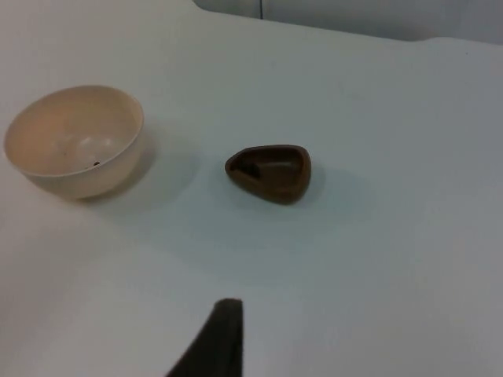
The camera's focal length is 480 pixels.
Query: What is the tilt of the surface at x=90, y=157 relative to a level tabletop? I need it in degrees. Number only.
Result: 7
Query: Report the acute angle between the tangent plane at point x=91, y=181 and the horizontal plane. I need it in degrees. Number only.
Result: 79
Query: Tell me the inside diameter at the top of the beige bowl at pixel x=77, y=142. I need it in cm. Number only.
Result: 13.6
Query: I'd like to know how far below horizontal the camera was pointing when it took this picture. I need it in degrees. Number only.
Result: 47
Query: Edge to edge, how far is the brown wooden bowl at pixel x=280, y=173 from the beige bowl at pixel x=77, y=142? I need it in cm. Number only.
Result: 8.7
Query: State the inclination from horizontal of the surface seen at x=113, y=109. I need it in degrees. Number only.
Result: 72
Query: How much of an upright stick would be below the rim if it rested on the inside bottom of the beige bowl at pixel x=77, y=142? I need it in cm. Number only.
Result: 6.3
